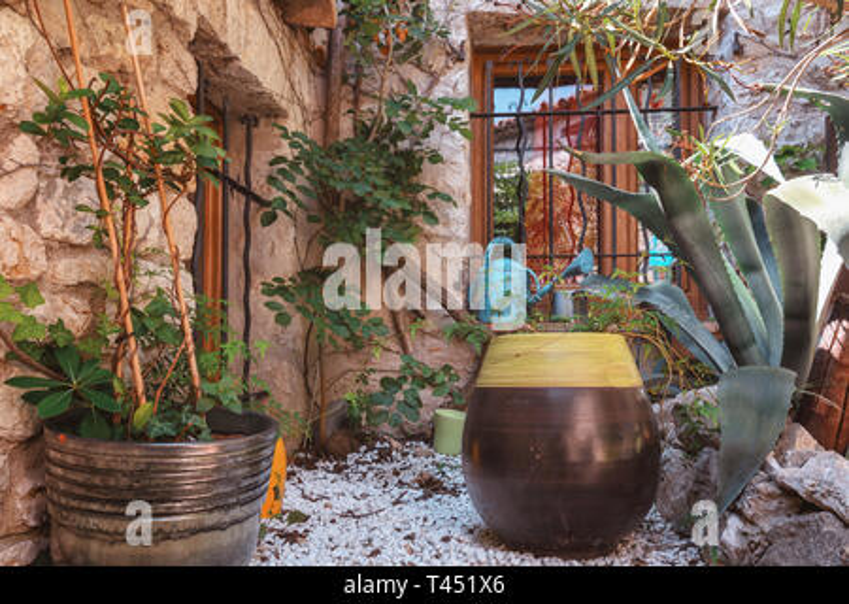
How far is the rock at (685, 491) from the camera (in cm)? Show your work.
Opposite edges: (698, 453), (686, 536)
True span: about 17.8 cm
Apparent span = sqrt((698 - 686)^2 + (536 - 453)^2) = 84 px
Focal length: about 620 px
Distance from the camera = focal length * true span / apparent span = 620 * 17.8 / 84 = 131.4 cm
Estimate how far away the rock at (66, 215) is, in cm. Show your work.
Opposite edges: (62, 179), (62, 242)
True span: about 10.3 cm
Apparent span = 242 - 179 = 63 px
Distance from the camera = focal length * true span / apparent span = 620 * 10.3 / 63 = 101.4 cm
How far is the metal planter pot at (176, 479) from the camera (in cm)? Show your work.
Opposite edges: (44, 483), (269, 483)
True span: about 32.0 cm
Apparent span = 269 - 44 = 225 px
Distance from the camera = focal length * true span / apparent span = 620 * 32.0 / 225 = 88.2 cm
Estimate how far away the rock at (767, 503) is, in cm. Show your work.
Opposite edges: (750, 482), (794, 515)
True span: about 9.8 cm
Apparent span = sqrt((794 - 750)^2 + (515 - 482)^2) = 55 px
Distance from the camera = focal length * true span / apparent span = 620 * 9.8 / 55 = 110.5 cm
